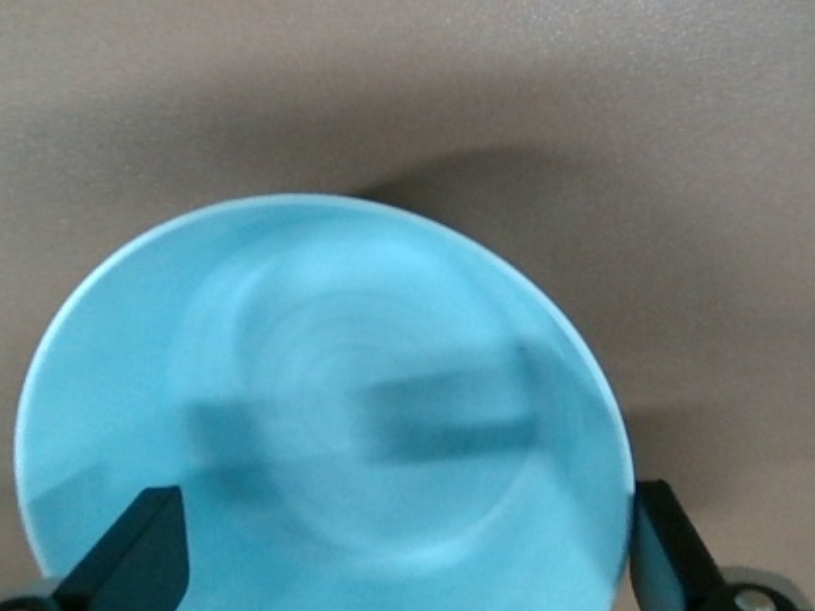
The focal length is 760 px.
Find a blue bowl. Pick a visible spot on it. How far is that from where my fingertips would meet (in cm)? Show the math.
Where the fingertips would meet: pixel (409, 504), depth ≈ 16.4 cm
Blue bowl: pixel (383, 422), depth ≈ 18.5 cm
Forward = object depth − fingertip depth = 18.5 − 16.4 = 2.1 cm
Right of the fingertips ≈ -0.8 cm
Down from the fingertips ≈ -1.2 cm
Distance = √(forward² + right² + down²) = √(2.1² + (-0.8)² + (-1.2)²) = 2.5 cm
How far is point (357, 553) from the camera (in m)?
0.190
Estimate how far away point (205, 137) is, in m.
0.176
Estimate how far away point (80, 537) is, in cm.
15.8
